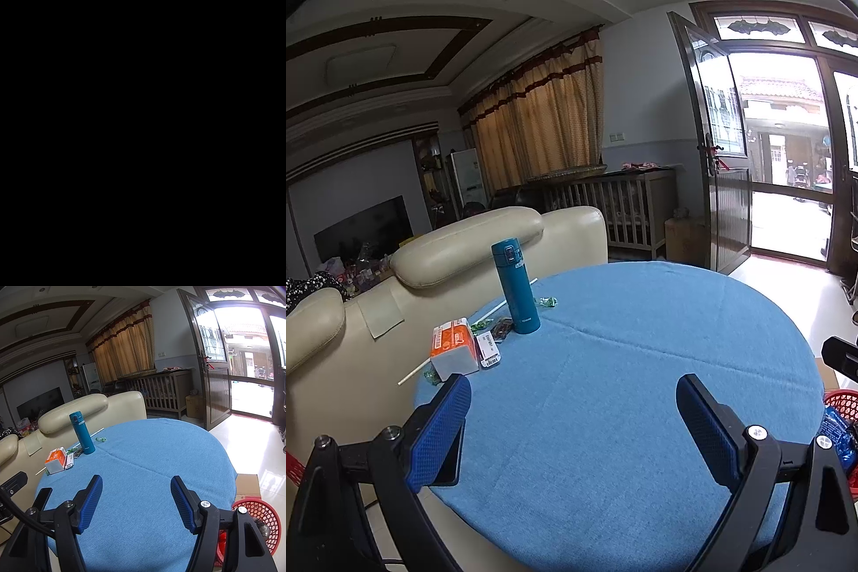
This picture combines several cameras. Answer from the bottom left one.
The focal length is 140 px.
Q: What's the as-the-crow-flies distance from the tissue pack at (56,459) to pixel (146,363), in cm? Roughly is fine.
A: I'd say 306 centimeters.
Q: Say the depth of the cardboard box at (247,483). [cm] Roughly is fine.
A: Its depth is about 45 centimeters.
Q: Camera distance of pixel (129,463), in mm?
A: Somewhere near 520 millimeters.
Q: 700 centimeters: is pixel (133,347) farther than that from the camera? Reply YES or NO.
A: NO
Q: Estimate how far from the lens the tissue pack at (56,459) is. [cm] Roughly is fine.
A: 52 centimeters from the camera.
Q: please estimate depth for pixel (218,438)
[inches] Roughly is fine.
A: Roughly 63 inches.
